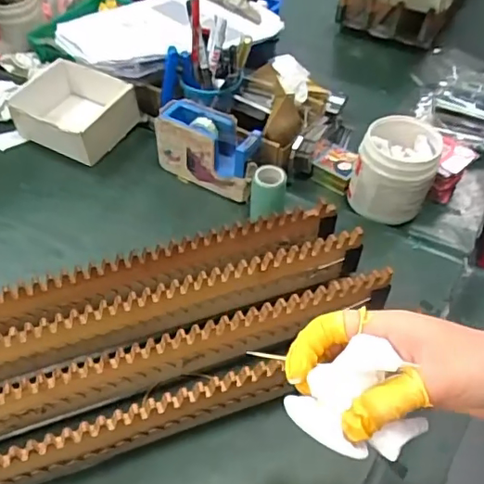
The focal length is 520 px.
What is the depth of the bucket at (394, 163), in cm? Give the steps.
Edge pixels: (410, 116), (379, 222)
Actual span ≈ 14.1 cm
Span in pixels = √((410 − 379)² + (222 − 116)²) = 110 px
Depth = focal length × actual span / span in pixels = 520 × 14.1 / 110 = 66.7 cm
